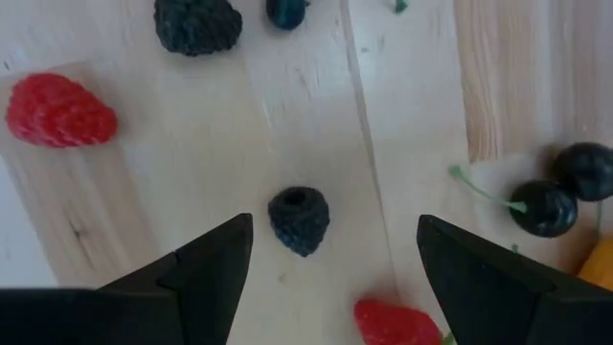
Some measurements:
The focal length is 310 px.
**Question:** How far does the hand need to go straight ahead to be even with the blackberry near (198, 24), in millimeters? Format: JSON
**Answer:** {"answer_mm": 8}

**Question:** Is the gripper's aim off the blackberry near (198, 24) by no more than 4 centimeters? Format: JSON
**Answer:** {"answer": false}

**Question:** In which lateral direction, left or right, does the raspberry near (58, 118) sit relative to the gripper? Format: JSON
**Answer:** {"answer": "left"}

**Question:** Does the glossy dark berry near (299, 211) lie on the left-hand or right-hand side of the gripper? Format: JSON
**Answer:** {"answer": "left"}

